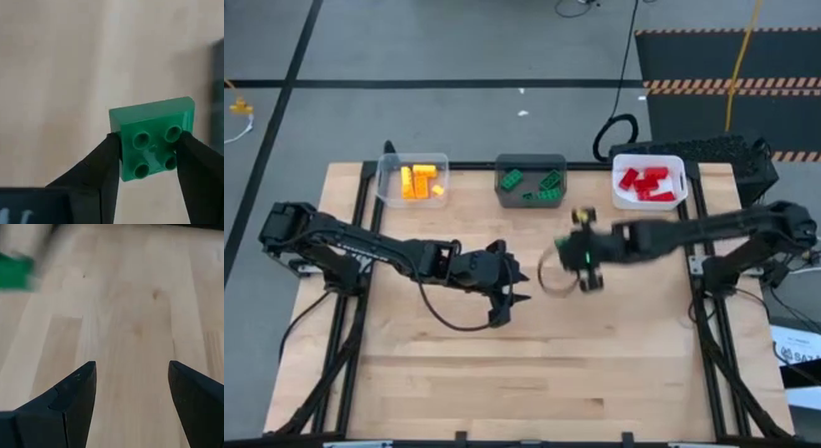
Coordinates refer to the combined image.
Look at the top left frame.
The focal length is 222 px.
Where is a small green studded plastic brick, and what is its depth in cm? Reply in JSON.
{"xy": [152, 137], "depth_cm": 9.8}
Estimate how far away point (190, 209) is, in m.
0.082
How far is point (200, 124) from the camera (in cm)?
30.3
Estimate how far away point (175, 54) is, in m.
0.296
